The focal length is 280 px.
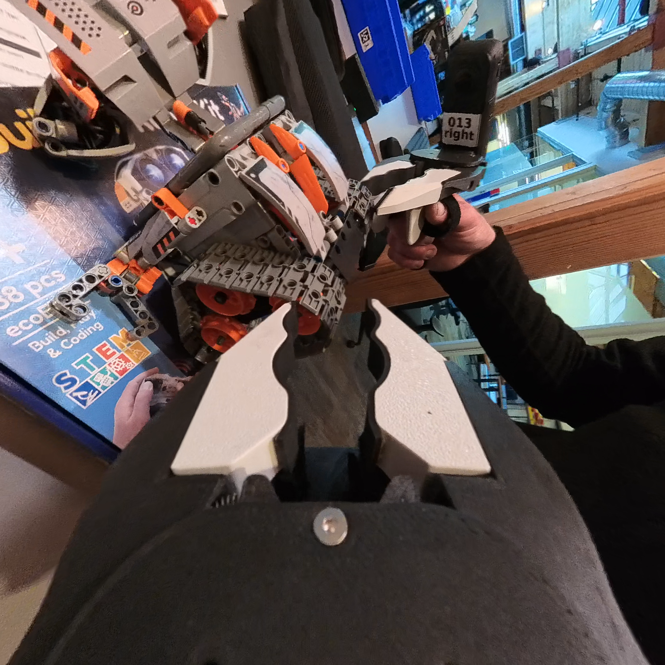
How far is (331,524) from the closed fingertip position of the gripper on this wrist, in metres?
0.112

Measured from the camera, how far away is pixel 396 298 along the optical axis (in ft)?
3.242

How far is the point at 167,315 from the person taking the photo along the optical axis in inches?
8.16

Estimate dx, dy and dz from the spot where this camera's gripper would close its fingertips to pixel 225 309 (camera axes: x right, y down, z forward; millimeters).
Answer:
(-67, 1, 22)

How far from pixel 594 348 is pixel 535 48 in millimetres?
7587

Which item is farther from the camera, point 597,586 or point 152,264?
point 152,264

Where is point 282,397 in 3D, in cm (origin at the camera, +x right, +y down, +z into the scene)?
(-1.4, 1.9, 7.9)

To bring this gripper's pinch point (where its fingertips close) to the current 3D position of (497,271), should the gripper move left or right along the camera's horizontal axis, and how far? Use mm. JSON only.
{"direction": "right", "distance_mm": 196}

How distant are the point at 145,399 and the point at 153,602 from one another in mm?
178

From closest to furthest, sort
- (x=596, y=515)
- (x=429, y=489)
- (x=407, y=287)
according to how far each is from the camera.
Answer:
(x=429, y=489)
(x=596, y=515)
(x=407, y=287)

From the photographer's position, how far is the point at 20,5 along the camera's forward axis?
0.118 meters

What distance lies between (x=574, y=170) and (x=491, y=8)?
2.867 meters

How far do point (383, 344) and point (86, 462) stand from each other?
24.0 centimetres

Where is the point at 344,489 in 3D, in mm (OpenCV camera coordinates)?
(15, 195, 346)

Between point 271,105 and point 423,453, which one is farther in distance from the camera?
point 271,105

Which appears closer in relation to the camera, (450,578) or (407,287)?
(450,578)

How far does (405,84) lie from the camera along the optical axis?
77.8cm

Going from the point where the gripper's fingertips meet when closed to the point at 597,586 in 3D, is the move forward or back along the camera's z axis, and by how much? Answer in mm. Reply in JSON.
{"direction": "back", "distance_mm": 106}

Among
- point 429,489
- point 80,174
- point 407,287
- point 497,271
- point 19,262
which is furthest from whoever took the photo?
point 407,287

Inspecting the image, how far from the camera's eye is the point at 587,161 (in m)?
4.241

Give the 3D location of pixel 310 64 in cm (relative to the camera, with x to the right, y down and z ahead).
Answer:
(-3.2, -37.9, 39.4)

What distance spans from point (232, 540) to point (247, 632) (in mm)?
12

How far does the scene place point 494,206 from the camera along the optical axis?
4.624 m

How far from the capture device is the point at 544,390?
38.7 centimetres

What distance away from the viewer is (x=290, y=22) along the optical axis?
1.261 ft

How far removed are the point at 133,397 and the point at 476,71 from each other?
375 mm

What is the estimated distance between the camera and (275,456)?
0.070 meters
